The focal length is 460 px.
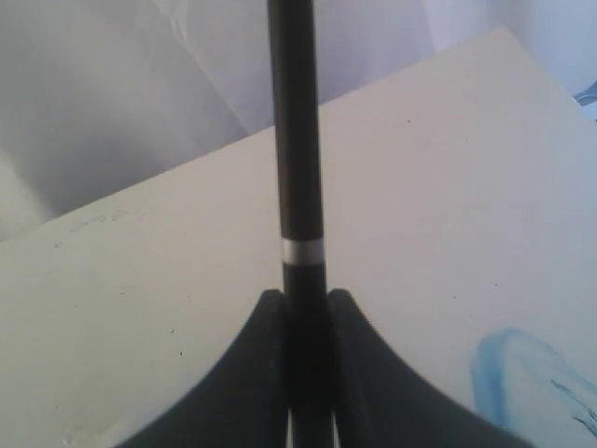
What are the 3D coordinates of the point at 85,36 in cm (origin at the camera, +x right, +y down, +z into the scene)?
(-19.9, -15.7, 43.6)

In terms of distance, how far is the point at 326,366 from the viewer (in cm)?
10.2

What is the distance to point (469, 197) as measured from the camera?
0.355m

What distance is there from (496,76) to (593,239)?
0.560 feet

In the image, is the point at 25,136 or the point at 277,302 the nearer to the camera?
the point at 277,302

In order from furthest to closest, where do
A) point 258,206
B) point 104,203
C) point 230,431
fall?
point 104,203 → point 258,206 → point 230,431

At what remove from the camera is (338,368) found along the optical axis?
9.4 cm

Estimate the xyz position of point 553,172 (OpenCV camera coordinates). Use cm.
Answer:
(19.0, -2.3, 34.3)

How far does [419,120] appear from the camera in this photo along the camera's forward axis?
1.352 feet

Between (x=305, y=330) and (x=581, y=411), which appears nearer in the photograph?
(x=305, y=330)

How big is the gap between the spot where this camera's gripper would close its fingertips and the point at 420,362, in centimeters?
21.1

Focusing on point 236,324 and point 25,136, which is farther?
point 25,136

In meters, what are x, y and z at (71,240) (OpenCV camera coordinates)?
(-0.237, 0.038, 0.486)

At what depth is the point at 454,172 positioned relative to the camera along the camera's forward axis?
37.1 cm

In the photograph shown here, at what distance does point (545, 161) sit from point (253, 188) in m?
0.246

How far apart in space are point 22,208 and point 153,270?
271 millimetres

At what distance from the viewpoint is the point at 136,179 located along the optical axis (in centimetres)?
58.1

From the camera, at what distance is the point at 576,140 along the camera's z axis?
351 millimetres

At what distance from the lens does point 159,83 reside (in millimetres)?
487

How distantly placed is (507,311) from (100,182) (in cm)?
48.0

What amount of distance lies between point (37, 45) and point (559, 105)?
0.462 m

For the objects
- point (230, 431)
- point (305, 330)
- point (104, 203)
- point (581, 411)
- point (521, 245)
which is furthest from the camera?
point (104, 203)

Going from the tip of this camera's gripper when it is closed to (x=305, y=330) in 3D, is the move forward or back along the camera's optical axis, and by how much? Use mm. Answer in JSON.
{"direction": "back", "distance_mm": 20}

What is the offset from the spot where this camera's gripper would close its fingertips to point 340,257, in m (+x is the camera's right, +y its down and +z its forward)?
(0.032, 0.009, 0.245)

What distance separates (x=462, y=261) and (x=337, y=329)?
25.7cm

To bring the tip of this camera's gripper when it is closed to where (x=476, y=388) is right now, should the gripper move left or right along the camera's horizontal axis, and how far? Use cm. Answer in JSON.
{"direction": "right", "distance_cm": 10.8}

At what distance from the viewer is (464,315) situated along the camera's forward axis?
310 millimetres
